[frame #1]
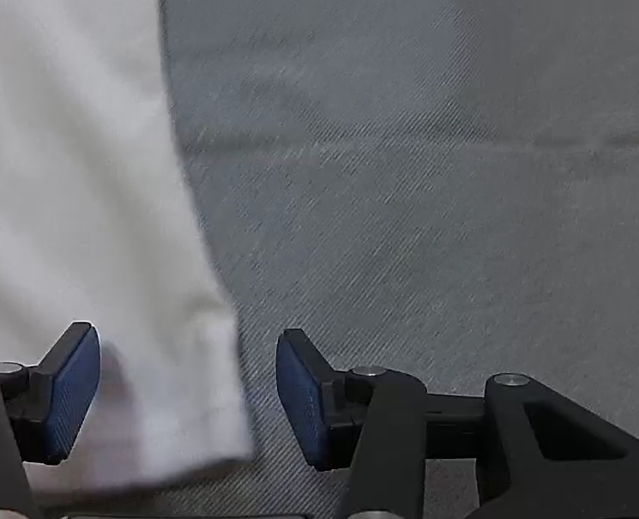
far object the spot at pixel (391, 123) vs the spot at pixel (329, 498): the spot at pixel (391, 123)
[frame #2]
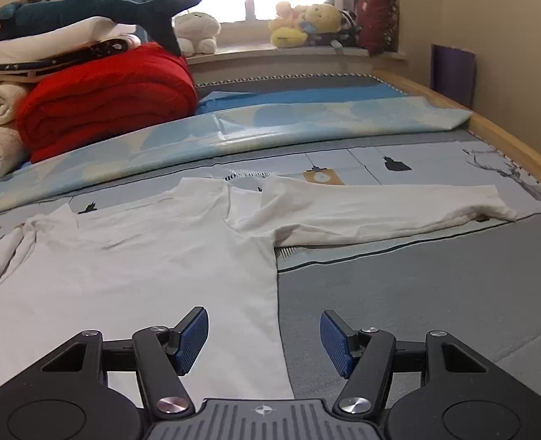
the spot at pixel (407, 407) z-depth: 5.1 centimetres
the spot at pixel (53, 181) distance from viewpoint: 63.3 centimetres
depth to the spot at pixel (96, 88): 70.3 centimetres
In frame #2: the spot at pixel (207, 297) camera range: 34.1 centimetres
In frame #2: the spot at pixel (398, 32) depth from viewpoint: 119.1 centimetres
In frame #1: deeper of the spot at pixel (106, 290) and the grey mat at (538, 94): the grey mat at (538, 94)
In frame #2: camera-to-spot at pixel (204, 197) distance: 52.1 centimetres
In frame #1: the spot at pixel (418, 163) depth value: 20.0 centimetres
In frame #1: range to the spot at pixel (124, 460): 15.4 centimetres
